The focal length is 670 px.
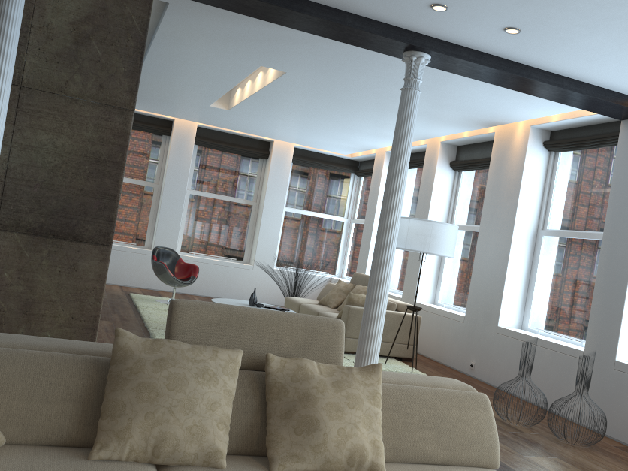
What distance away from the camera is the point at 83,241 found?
482 cm

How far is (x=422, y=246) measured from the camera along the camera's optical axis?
24.1 feet

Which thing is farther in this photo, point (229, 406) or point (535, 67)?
point (535, 67)

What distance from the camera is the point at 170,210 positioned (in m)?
11.7

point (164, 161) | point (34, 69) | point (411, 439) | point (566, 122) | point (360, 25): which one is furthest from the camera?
point (164, 161)

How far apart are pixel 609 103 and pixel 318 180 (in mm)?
7558

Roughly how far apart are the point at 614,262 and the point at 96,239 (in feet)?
14.9

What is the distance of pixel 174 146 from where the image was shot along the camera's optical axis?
11.7 meters

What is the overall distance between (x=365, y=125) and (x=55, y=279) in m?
5.51

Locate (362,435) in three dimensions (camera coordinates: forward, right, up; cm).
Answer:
(263, 19, -79)

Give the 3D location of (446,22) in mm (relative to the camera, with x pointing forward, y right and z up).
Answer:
(4826, 960, 1539)

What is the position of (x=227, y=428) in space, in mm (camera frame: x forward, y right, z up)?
(2533, -330, -735)

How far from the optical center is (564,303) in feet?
23.3

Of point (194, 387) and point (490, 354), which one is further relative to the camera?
point (490, 354)

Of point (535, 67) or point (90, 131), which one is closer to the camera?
point (90, 131)

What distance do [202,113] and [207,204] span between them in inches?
85.0

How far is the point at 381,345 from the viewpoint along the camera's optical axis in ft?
26.7

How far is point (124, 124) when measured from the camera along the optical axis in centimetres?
487

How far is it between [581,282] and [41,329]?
521 cm

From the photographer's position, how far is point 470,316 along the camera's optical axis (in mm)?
8140

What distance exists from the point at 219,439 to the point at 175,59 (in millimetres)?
5642

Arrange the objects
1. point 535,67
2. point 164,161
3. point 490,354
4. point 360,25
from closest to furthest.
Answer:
1. point 360,25
2. point 535,67
3. point 490,354
4. point 164,161

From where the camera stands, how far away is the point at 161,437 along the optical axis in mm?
2385
